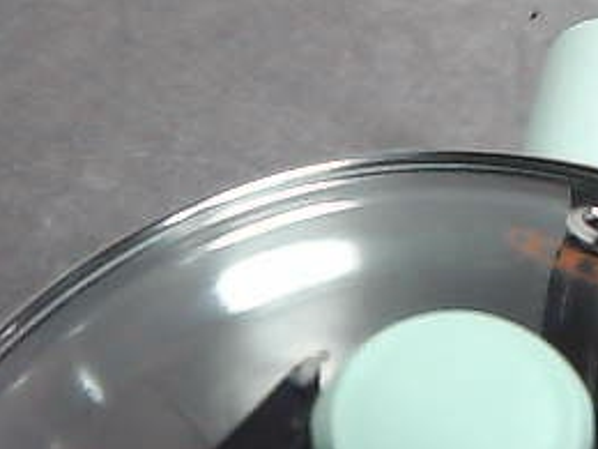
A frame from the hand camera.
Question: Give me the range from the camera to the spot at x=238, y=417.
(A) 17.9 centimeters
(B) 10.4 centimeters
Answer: A

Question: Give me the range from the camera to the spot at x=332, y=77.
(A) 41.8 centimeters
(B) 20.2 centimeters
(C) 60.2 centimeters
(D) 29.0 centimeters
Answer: A

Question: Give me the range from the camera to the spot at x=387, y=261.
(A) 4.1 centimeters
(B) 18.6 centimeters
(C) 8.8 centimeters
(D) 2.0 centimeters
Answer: B

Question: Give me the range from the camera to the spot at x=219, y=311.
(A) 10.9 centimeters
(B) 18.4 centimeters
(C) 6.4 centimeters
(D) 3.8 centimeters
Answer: B

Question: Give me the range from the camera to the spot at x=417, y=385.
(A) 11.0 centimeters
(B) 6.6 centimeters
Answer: A

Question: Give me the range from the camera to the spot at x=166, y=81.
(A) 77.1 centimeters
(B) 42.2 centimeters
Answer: B

